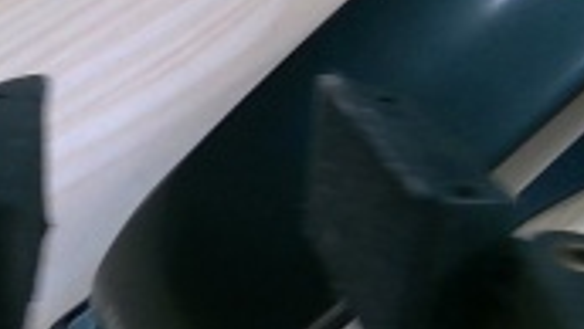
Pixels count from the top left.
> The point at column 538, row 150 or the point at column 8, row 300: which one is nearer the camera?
the point at column 8, row 300
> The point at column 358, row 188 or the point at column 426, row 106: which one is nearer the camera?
the point at column 358, row 188
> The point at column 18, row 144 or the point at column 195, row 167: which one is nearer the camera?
the point at column 18, row 144
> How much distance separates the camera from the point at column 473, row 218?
8.3 cm
